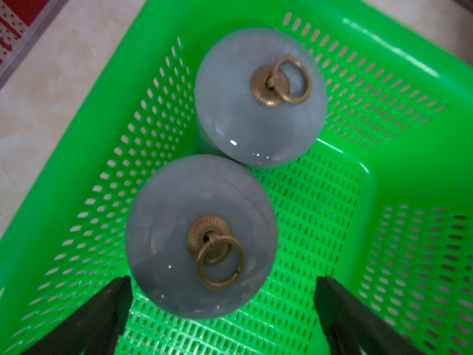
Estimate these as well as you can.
how far till the fingertips are even with the basket at pixel (x=389, y=58)
8.5 centimetres
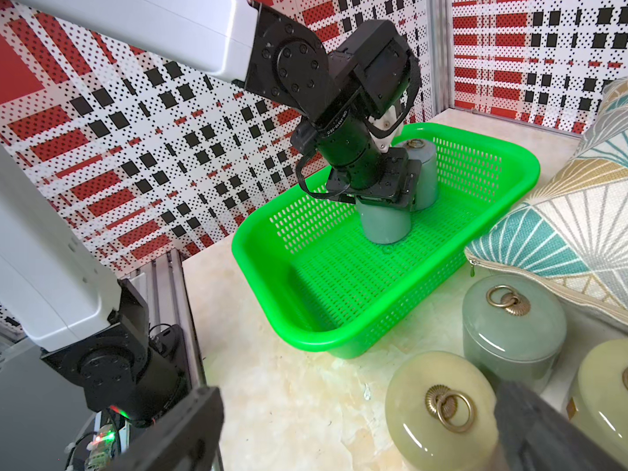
how far till the fingertips are even with the grey-green cylindrical tea canister at pixel (x=386, y=228)
33.9 centimetres
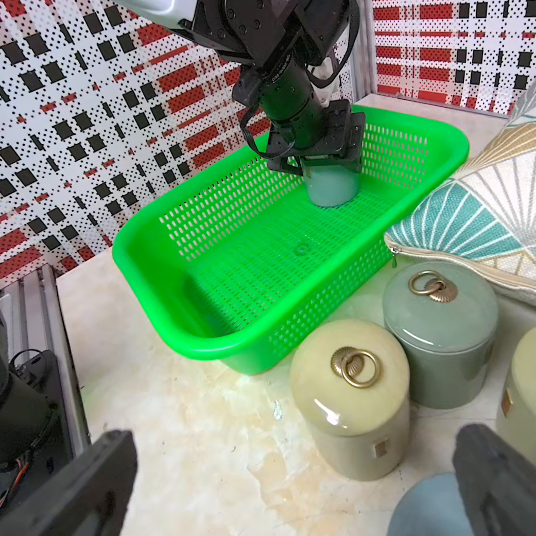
how far till the fingertips are even with the grey-green tea canister
41.0 centimetres
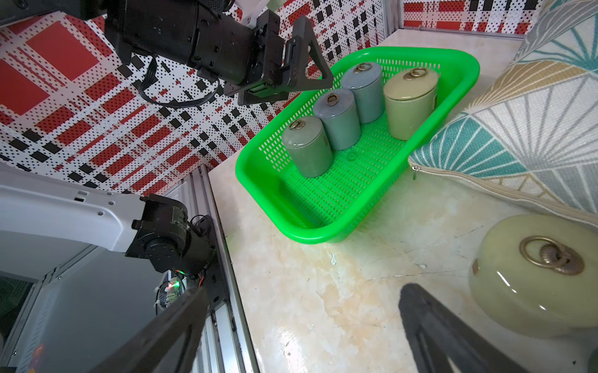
how far till the fingertips are even with the blue-grey canister at pixel (x=336, y=122)
32.9 centimetres
